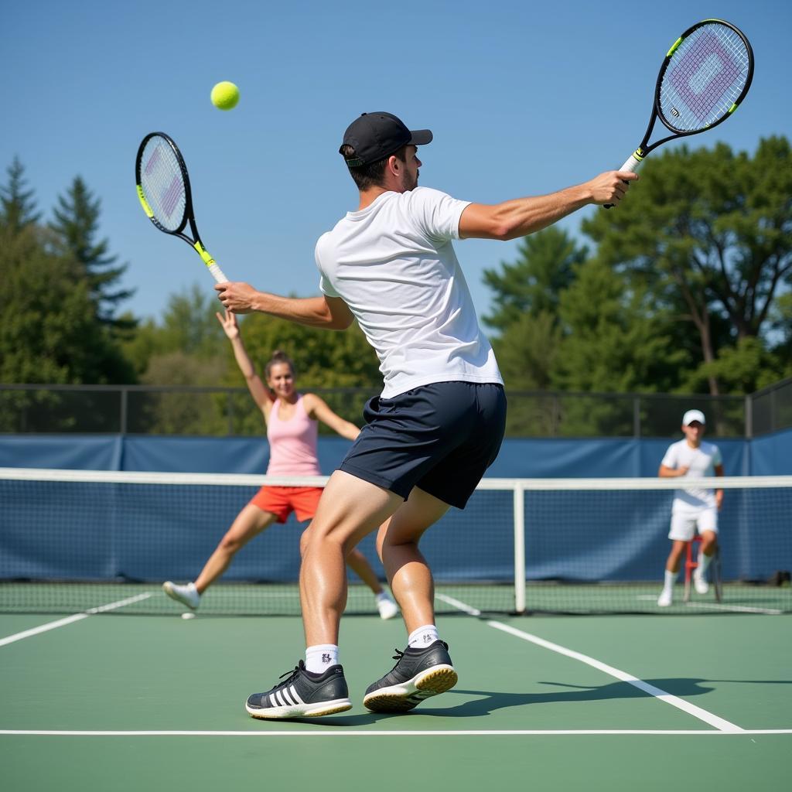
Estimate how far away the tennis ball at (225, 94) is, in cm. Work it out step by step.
Edge pixels: (210, 96), (240, 96)
True size ~ 16.6 cm
Size in the image = 240 - 210 = 30 px
Focal length ~ 1090 px
Distance = focal length * true size / size in the image = 1090 * 16.6 / 30 = 603.1 cm
